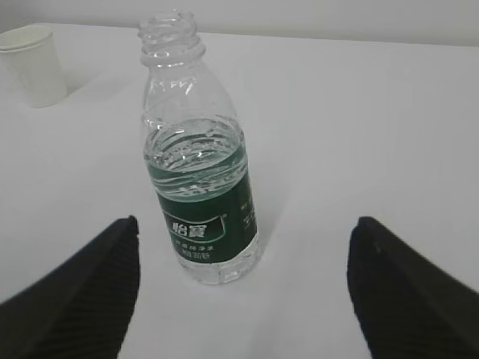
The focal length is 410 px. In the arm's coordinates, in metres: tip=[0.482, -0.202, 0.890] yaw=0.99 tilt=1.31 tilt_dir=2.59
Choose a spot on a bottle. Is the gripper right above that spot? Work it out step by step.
Bottle: at (194, 149)
Where the gripper would land: below the image
Offset right in the image ~ -0.027 m
Offset up in the image ~ 0.092 m
Image right, in the arm's axes = (cos(yaw), sin(yaw)) = (cos(0.99), sin(0.99)) = (0.549, 0.836)
Image up, in the arm's axes = (-sin(yaw), cos(yaw)) = (-0.836, 0.549)
Move = offset right * image right + offset up * image up = -0.027 * (0.549, 0.836) + 0.092 * (-0.836, 0.549) = (-0.092, 0.028) m
New position = tip + move = (0.482, -0.202) + (-0.092, 0.028) = (0.390, -0.174) m
Length of the move = sqrt((-0.092)**2 + 0.028**2) = 0.096 m
Lined up (within 0.02 m)? 0.096 >= 0.02, so no
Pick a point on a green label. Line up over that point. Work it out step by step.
Green label: at (211, 230)
Where the gripper would land: below the image
Offset right in the image ~ -0.025 m
Offset up in the image ~ 0.080 m
Image right, in the arm's axes = (cos(yaw), sin(yaw)) = (cos(0.99), sin(0.99)) = (0.549, 0.836)
Image up, in the arm's axes = (-sin(yaw), cos(yaw)) = (-0.836, 0.549)
Move = offset right * image right + offset up * image up = -0.025 * (0.549, 0.836) + 0.080 * (-0.836, 0.549) = (-0.081, 0.023) m
New position = tip + move = (0.482, -0.202) + (-0.081, 0.023) = (0.401, -0.179) m
Length of the move = sqrt((-0.081)**2 + 0.023**2) = 0.084 m
Already lined up (within 0.02 m)? 0.084 >= 0.02, so no
